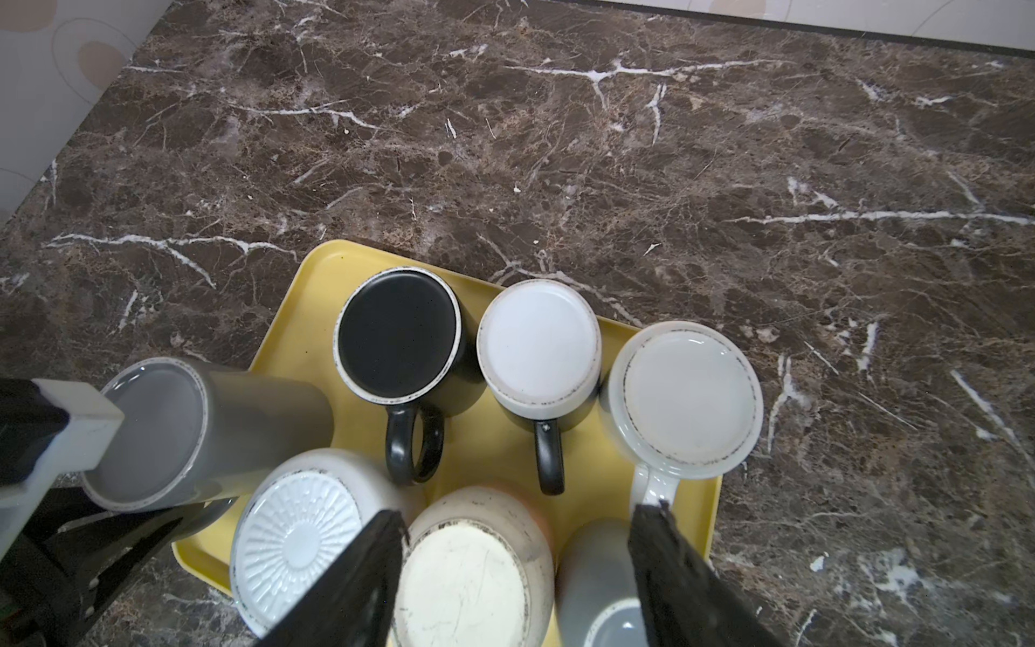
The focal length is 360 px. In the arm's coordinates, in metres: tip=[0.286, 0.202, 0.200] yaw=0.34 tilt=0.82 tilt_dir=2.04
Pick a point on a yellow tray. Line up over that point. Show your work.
Yellow tray: at (490, 450)
Going straight down, the gripper lands at: (541, 487)
Error right in the picture ~ -0.043 m
Error up in the picture ~ 0.020 m
Picture right, in the arm's axes = (cos(yaw), sin(yaw)) = (cos(0.34), sin(0.34)) = (0.943, 0.333)
Picture up, in the arm's axes = (-sin(yaw), cos(yaw)) = (-0.333, 0.943)
Move = error right * picture right + error up * picture up = -0.043 * (0.943, 0.333) + 0.020 * (-0.333, 0.943) = (-0.047, 0.005) m
New position = tip + move = (0.286, 0.202) + (-0.047, 0.005) = (0.239, 0.207) m
Distance to move = sqrt((-0.047)**2 + 0.005**2) = 0.047 m
Lined up to begin with (within 0.02 m)? 0.047 >= 0.02, so no
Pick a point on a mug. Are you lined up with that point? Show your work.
Mug: at (540, 358)
Going straight down, the gripper lands at: (541, 487)
Error right in the picture ~ 0.004 m
Error up in the picture ~ 0.062 m
Picture right, in the arm's axes = (cos(yaw), sin(yaw)) = (cos(0.34), sin(0.34)) = (0.943, 0.333)
Picture up, in the arm's axes = (-sin(yaw), cos(yaw)) = (-0.333, 0.943)
Move = error right * picture right + error up * picture up = 0.004 * (0.943, 0.333) + 0.062 * (-0.333, 0.943) = (-0.017, 0.060) m
New position = tip + move = (0.286, 0.202) + (-0.017, 0.060) = (0.269, 0.262) m
Distance to move = sqrt((-0.017)**2 + 0.060**2) = 0.062 m
Lined up (within 0.02 m)? 0.062 >= 0.02, so no
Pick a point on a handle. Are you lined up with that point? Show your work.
Handle: at (407, 475)
Going straight down, the gripper lands at: (541, 487)
Error right in the picture ~ -0.078 m
Error up in the picture ~ 0.006 m
Picture right, in the arm's axes = (cos(yaw), sin(yaw)) = (cos(0.34), sin(0.34)) = (0.943, 0.333)
Picture up, in the arm's axes = (-sin(yaw), cos(yaw)) = (-0.333, 0.943)
Move = error right * picture right + error up * picture up = -0.078 * (0.943, 0.333) + 0.006 * (-0.333, 0.943) = (-0.076, -0.020) m
New position = tip + move = (0.286, 0.202) + (-0.076, -0.020) = (0.210, 0.182) m
Distance to move = sqrt((-0.076)**2 + (-0.020)**2) = 0.079 m
Lined up (within 0.02 m)? 0.079 >= 0.02, so no
